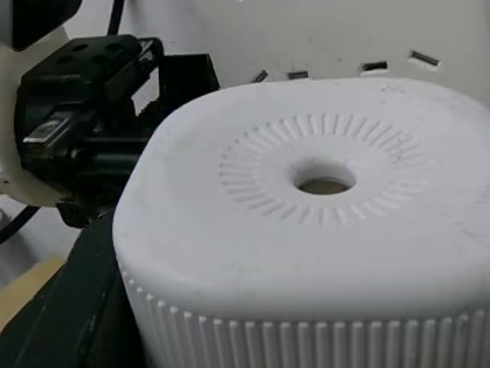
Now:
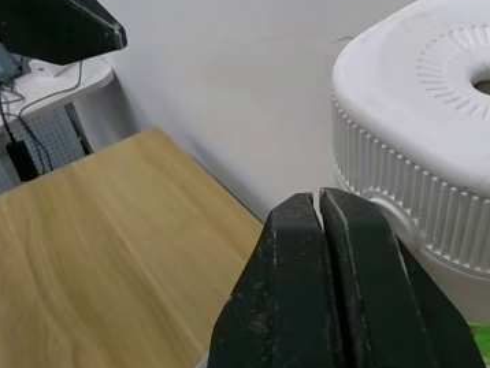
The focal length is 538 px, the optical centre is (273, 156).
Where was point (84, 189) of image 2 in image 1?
out of view
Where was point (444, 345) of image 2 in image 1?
on the gripper
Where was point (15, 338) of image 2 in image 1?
out of view
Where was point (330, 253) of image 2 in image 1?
on the gripper
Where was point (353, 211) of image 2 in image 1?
on the gripper
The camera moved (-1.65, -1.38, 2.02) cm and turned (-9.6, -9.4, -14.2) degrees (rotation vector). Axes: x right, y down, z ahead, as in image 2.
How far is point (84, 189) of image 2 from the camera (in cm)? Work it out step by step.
Same point in image 1: out of view, so can't triangulate
Depth: about 54.9 cm
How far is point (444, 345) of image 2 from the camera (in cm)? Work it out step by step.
Same point in image 1: it moves with the camera, so can't triangulate
Depth: about 6.3 cm
